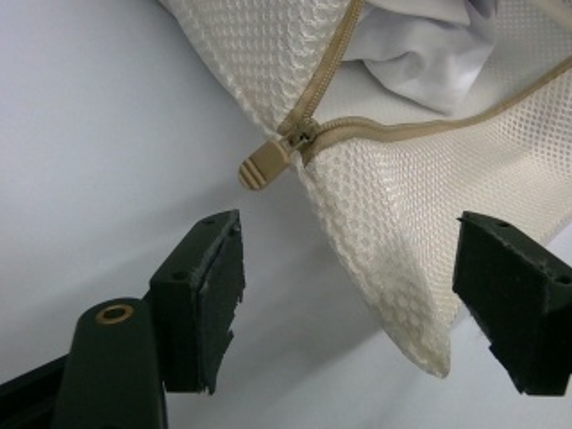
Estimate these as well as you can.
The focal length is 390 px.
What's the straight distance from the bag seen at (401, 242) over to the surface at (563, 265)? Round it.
Measured in 3D, the distance from the bag seen at (401, 242) to the surface at (563, 265) is 2 in.
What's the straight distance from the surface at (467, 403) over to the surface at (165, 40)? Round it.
Measured in 3D, the distance from the surface at (467, 403) to the surface at (165, 40) is 9 in.
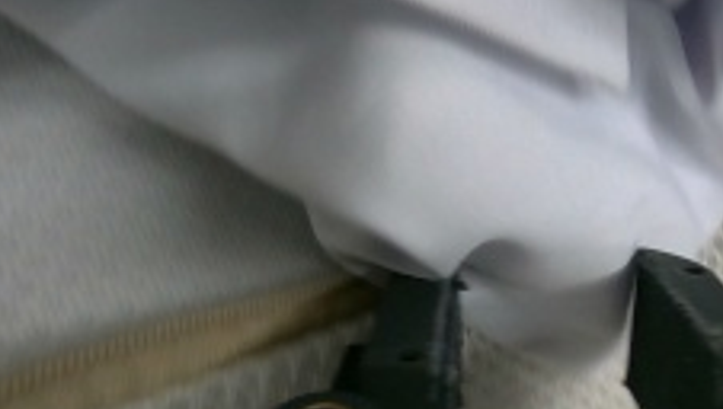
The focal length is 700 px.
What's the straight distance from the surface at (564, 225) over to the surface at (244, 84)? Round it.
Measured in 3D, the distance from the surface at (564, 225) to the surface at (244, 84) is 2 in.
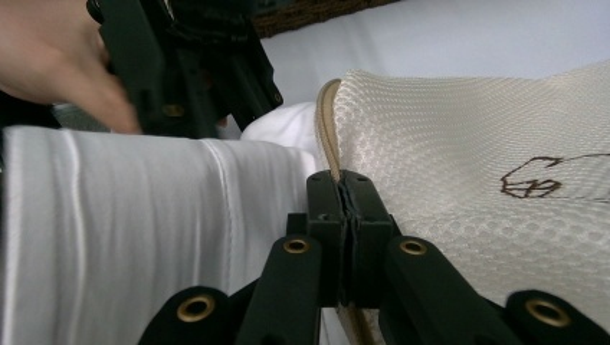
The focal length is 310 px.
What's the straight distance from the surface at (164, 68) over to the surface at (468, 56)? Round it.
Measured in 3D, the distance from the surface at (164, 68) to the surface at (468, 56) is 9 in.
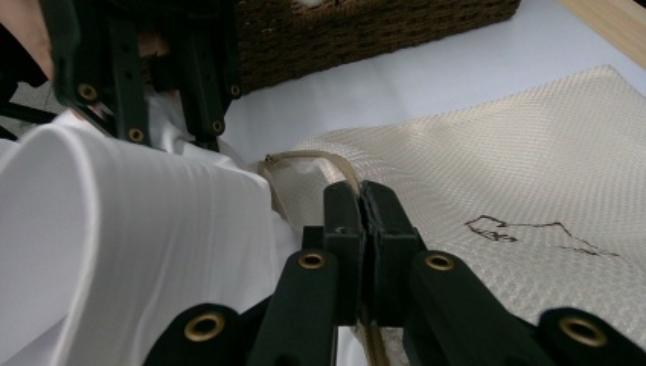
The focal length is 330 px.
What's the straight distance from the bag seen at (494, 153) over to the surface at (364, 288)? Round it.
Measured in 3D, the distance from the bag seen at (494, 153) to the surface at (364, 288) is 9 in.
